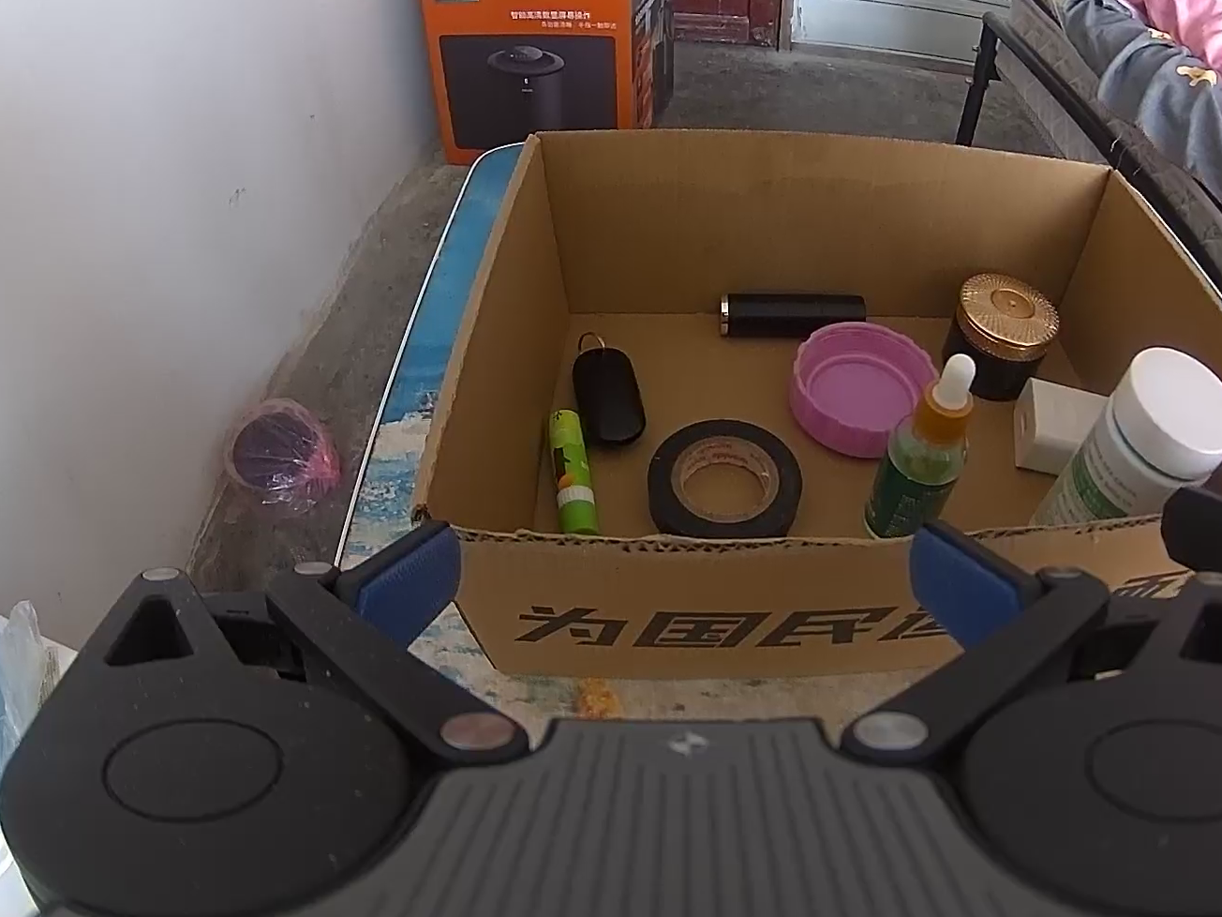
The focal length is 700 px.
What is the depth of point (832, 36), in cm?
192.6
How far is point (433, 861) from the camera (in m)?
0.04
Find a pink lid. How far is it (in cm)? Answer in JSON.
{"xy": [860, 400], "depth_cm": 34.8}
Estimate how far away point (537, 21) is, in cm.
119.0
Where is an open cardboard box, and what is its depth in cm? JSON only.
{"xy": [718, 611], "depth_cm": 19.7}
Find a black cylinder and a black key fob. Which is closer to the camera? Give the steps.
Black cylinder: pixel (793, 316), depth ≈ 37.3 cm
Black key fob: pixel (607, 396), depth ≈ 33.9 cm
Depths: 33.9 < 37.3
Answer: black key fob
